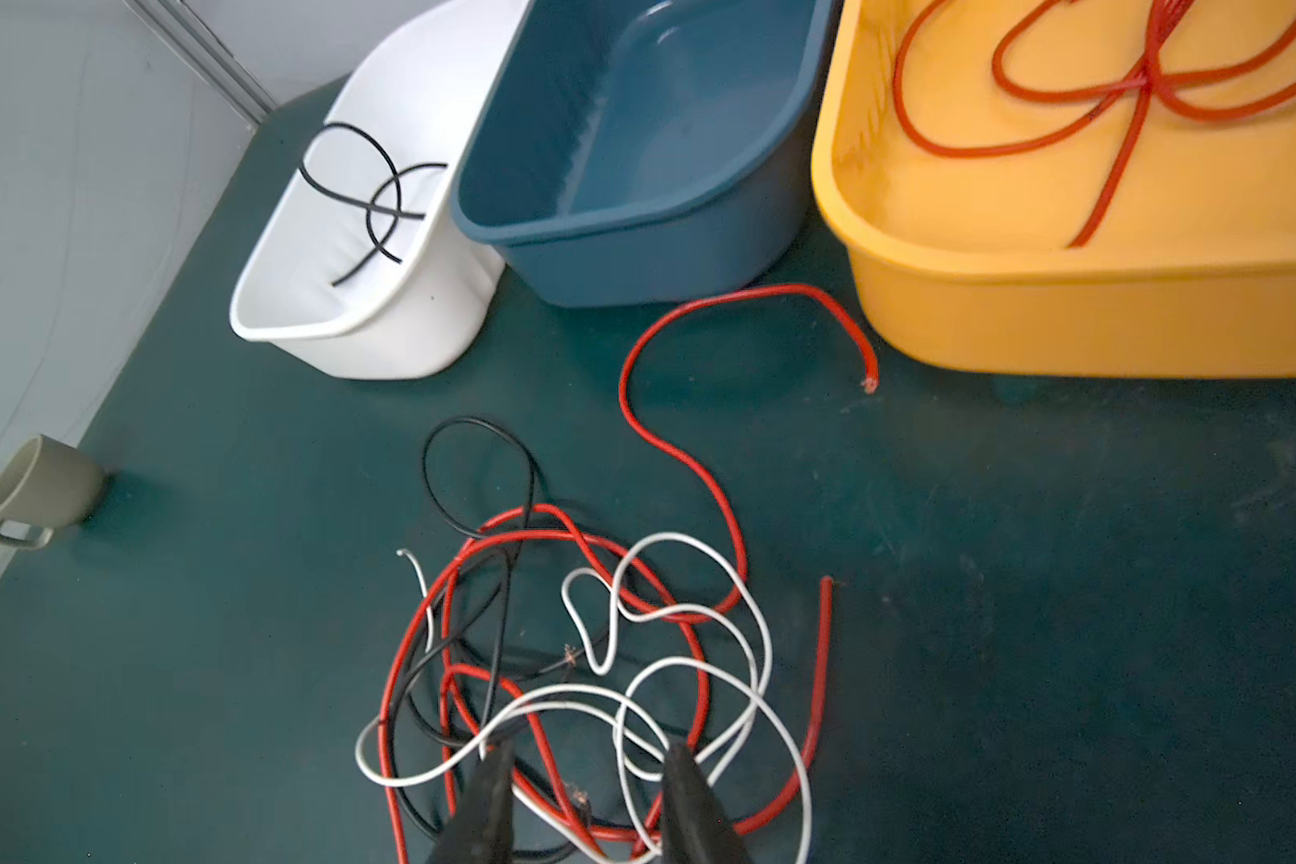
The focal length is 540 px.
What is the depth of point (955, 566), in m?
0.163
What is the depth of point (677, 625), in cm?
19.5
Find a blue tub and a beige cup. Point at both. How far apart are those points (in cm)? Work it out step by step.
Blue tub: at (637, 179), depth ~ 29.9 cm
Beige cup: at (47, 491), depth ~ 42.4 cm
Difference in the image plane ~ 48.1 cm
Depth difference = 42.4 - 29.9 = 12.5 cm
Straight-line distance = sqrt(difference in the image plane**2 + depth difference**2) = sqrt(48.1**2 + 12.5**2) = 49.7 cm
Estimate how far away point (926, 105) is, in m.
0.228
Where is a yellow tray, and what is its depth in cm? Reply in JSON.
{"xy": [1195, 290], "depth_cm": 11.8}
